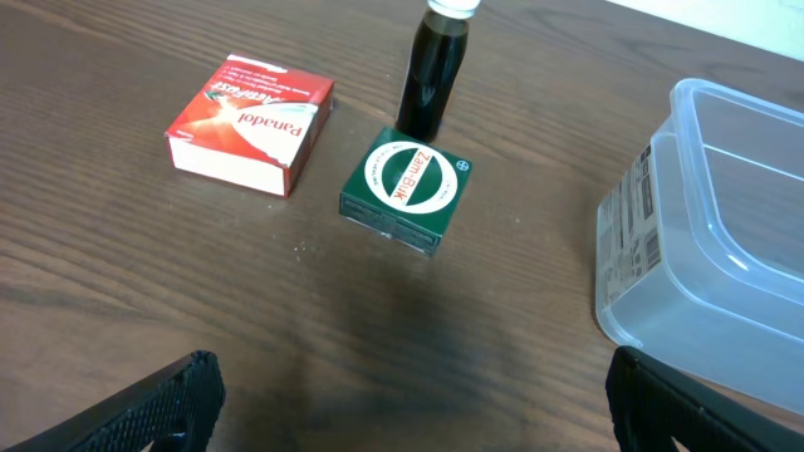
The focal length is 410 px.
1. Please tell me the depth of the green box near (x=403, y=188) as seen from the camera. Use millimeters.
~237 millimeters
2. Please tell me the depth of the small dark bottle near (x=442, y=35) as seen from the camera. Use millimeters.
~234 millimeters
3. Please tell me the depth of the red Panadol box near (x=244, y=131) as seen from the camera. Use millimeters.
~234 millimeters
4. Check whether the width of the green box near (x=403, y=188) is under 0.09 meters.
yes
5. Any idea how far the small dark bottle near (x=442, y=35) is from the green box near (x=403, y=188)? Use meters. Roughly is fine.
~0.09 meters
